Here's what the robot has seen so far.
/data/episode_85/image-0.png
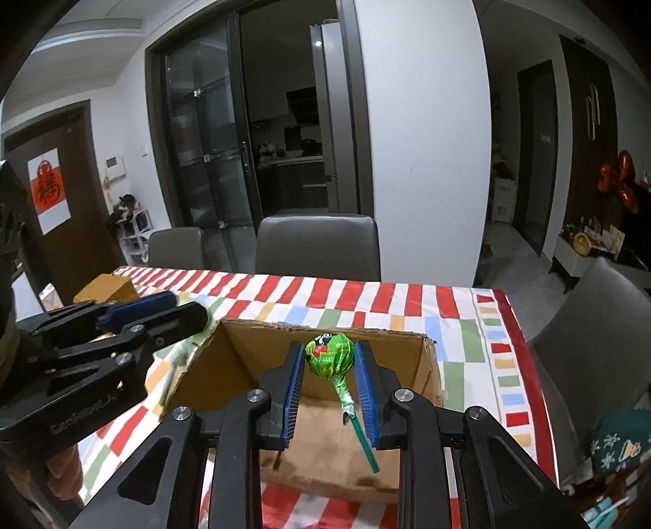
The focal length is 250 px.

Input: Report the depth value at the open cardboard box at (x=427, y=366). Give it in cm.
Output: Around 21 cm
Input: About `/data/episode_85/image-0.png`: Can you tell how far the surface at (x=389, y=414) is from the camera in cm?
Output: Around 7 cm
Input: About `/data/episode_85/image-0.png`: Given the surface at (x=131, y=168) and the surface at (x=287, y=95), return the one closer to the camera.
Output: The surface at (x=131, y=168)
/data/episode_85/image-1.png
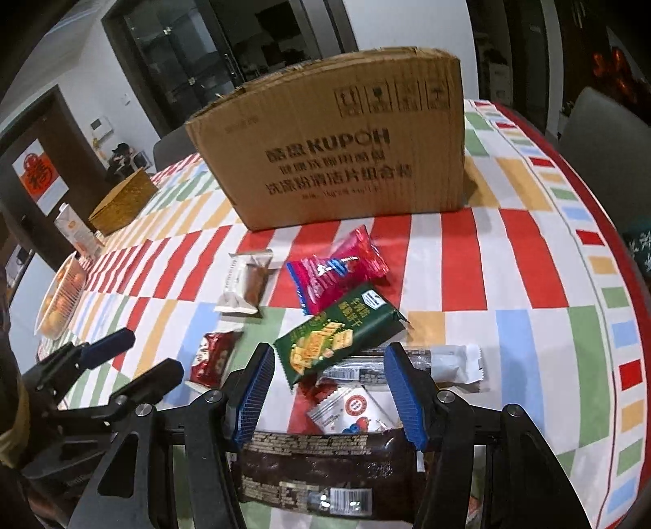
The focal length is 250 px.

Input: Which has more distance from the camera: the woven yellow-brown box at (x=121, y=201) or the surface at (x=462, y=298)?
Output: The woven yellow-brown box at (x=121, y=201)
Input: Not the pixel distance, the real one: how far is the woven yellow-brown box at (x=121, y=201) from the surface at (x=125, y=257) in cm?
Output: Around 23 cm
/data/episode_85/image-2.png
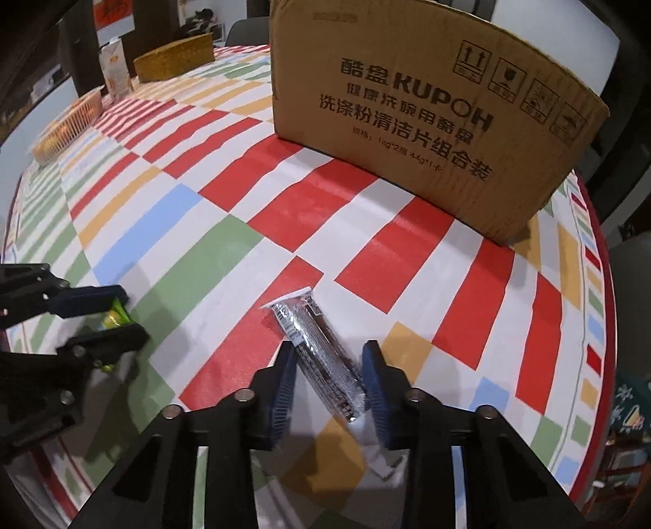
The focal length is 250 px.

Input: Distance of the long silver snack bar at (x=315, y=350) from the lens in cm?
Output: Around 12 cm
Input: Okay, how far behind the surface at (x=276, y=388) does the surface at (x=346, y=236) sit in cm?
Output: Around 8 cm
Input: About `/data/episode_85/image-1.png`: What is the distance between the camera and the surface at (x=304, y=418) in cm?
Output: Around 15 cm
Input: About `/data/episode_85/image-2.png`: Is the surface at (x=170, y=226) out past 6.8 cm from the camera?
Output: Yes
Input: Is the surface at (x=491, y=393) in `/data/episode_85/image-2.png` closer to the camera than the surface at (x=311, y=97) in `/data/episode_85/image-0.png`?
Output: Yes
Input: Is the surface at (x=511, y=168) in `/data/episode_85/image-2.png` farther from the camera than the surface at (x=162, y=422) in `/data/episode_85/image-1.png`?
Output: Yes
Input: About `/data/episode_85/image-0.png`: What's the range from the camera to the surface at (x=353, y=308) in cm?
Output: Around 50 cm
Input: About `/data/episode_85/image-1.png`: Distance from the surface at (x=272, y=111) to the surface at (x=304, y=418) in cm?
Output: Around 22 cm
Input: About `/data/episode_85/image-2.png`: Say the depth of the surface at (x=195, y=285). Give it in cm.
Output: Around 14 cm
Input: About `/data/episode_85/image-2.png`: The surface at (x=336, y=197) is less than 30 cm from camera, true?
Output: Yes
